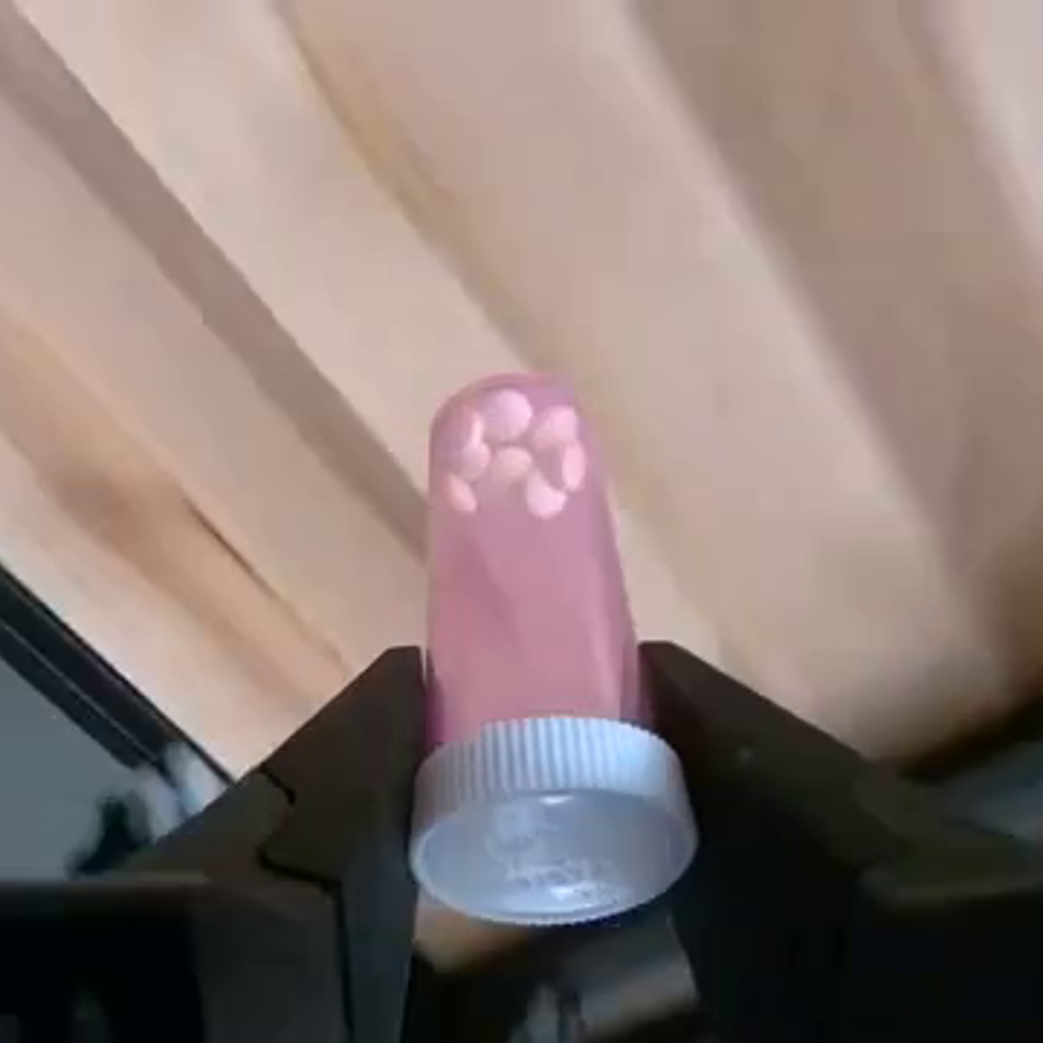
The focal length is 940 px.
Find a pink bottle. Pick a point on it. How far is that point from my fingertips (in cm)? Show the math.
Where the fingertips would meet: pixel (546, 682), depth ≈ 10.9 cm
Pink bottle: pixel (554, 815), depth ≈ 7.7 cm
Ahead = object depth - fingertip depth = 7.7 - 10.9 = -3.2 cm
Right of the fingertips ≈ -0.2 cm
Down from the fingertips ≈ 0.6 cm
Distance = sqrt(ahead^2 + right^2 + down^2) = sqrt((-3.2)^2 + (-0.2)^2 + 0.6^2) = 3.3 cm
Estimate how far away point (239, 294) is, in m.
0.19
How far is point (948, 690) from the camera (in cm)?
23.5
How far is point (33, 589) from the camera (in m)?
0.23
